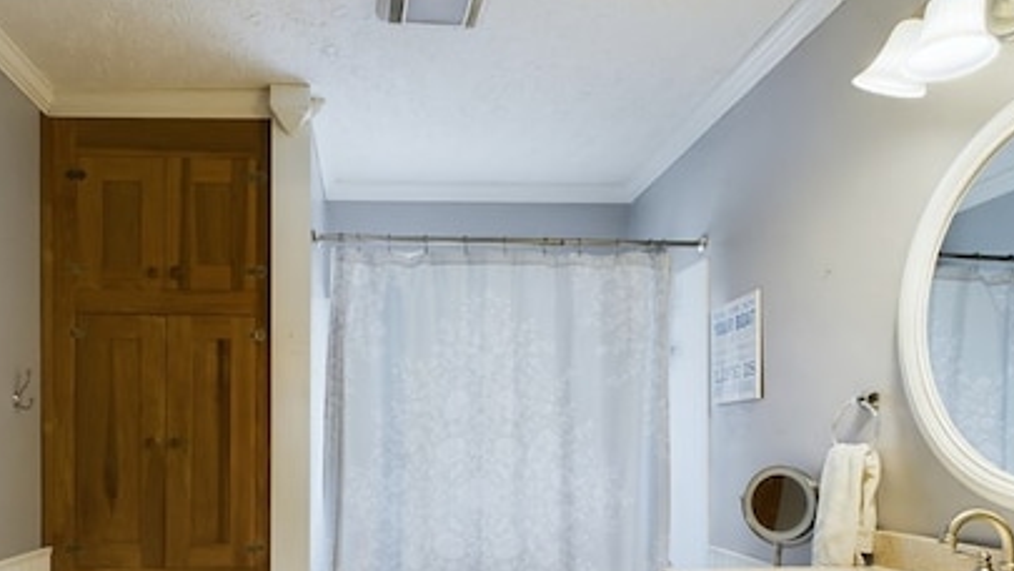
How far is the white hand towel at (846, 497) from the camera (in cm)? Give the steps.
Edge pixels: (856, 443), (840, 566)
Real span: about 28.4 cm
Span in pixels = sqrt((856 - 840)^2 + (566 - 443)^2) = 124 px
Focal length: about 790 px
Depth = focal length * real span / span in pixels = 790 * 28.4 / 124 = 180.9 cm
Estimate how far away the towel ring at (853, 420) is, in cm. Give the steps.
Edge pixels: (861, 393), (861, 444)
Real span: about 12.3 cm
Span in pixels = 444 - 393 = 51 px
Depth = focal length * real span / span in pixels = 790 * 12.3 / 51 = 190.5 cm
